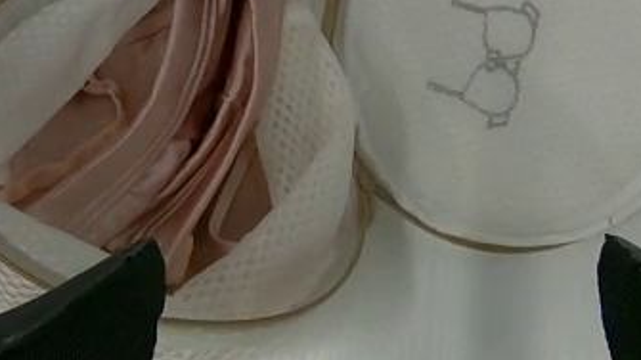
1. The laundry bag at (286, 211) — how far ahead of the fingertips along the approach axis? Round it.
The laundry bag at (286, 211) is 3 in ahead.
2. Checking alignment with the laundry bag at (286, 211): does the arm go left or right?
I'm going with left.
